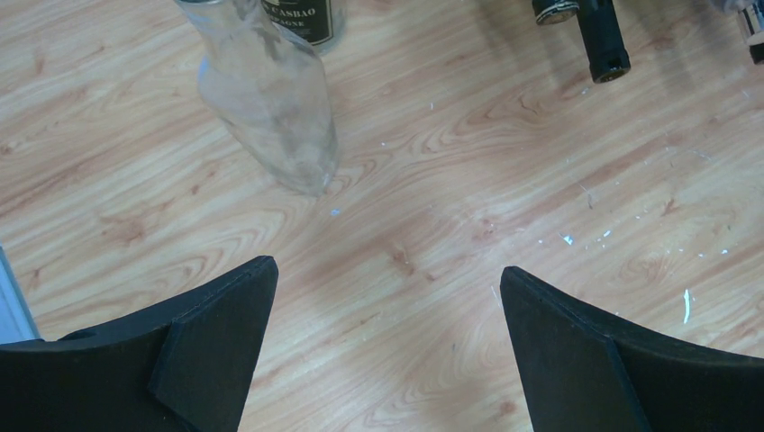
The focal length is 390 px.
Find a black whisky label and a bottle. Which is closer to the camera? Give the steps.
Black whisky label: pixel (301, 20), depth ≈ 32.6 cm
Bottle: pixel (261, 78), depth ≈ 18.1 cm
Comparison: 18.1 < 32.6
Closer to the camera: bottle
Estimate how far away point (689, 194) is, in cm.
40.0
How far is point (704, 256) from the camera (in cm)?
39.3
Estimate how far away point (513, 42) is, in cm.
41.0
